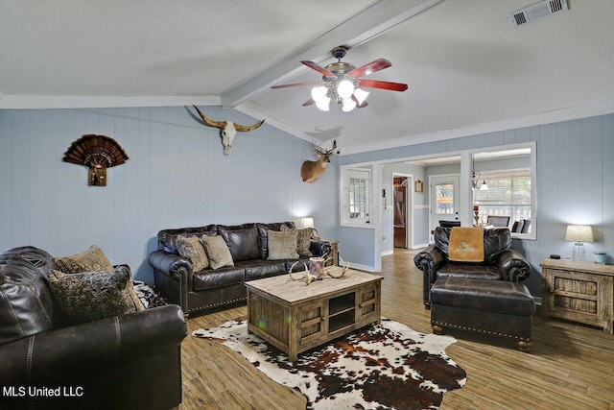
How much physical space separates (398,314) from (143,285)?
2886 mm

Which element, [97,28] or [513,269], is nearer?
[97,28]

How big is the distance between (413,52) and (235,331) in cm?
341

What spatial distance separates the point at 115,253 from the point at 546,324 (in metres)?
5.17

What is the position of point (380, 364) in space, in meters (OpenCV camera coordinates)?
(0.59, 1.29, 2.51)

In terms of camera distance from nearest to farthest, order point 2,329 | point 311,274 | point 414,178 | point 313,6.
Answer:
point 2,329 → point 313,6 → point 311,274 → point 414,178

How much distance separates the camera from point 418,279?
5.31 m

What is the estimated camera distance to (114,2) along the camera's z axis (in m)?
2.09

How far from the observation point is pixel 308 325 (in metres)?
2.64

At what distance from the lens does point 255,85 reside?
4.00m

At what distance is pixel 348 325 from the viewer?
2.97 metres

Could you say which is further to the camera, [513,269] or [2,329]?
[513,269]

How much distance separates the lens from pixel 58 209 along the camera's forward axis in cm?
363

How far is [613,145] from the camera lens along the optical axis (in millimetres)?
3551

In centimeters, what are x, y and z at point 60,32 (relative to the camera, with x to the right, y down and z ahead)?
(-184, -129, 232)

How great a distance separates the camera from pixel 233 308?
3969 mm

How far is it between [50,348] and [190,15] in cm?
234

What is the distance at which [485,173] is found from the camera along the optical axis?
820 centimetres

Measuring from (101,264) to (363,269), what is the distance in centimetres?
465

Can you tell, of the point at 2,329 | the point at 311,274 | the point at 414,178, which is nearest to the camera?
the point at 2,329

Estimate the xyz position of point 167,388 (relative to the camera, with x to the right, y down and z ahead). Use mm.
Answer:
(-803, 1054, 1784)

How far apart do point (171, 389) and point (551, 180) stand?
4679 millimetres
